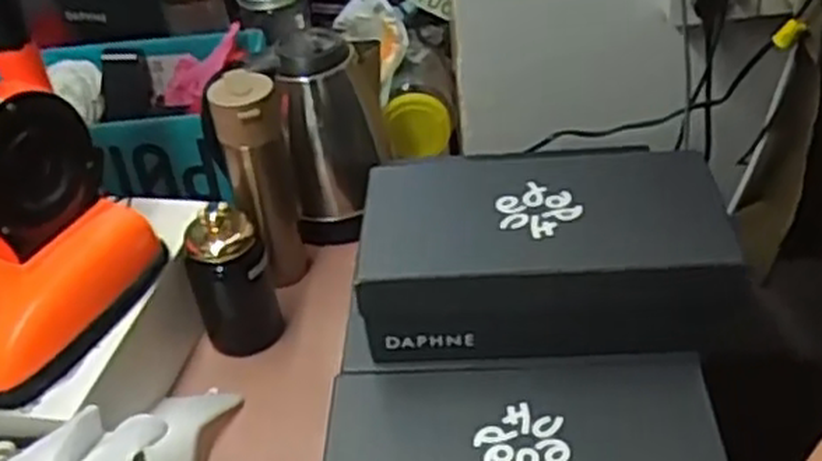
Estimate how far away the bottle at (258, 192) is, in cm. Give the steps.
Edges: (235, 69), (292, 284)
Physical size ≈ 23.2 cm
Size in pixels = √((292 - 235)² + (284 - 69)²) = 222 px
Focal length ≈ 870 px
Distance = focal length · physical size / size in pixels = 870 · 23.2 / 222 = 90.9 cm
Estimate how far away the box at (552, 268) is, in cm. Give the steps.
Edges: (356, 263), (740, 248)
Physical size ≈ 33.1 cm
Size in pixels = √((740 - 356)² + (263 - 248)²) = 384 px
Distance = focal length · physical size / size in pixels = 870 · 33.1 / 384 = 75.0 cm
